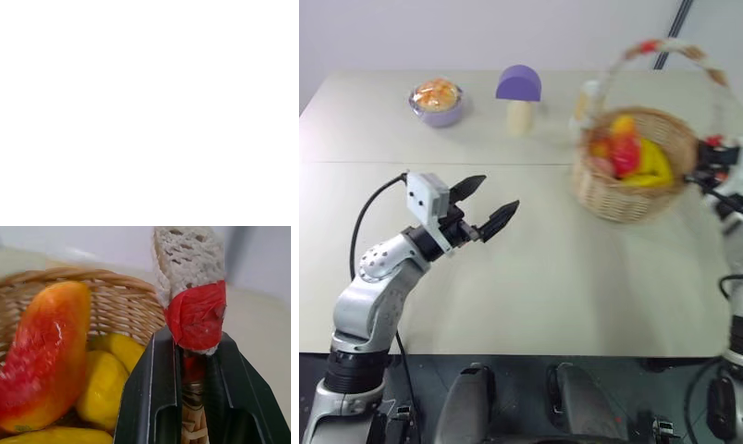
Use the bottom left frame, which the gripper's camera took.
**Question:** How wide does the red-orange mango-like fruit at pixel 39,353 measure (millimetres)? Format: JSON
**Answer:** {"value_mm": 50}

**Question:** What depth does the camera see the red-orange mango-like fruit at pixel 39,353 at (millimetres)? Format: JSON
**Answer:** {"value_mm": 149}

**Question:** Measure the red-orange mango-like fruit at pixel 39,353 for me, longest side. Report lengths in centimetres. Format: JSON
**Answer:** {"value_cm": 10.6}

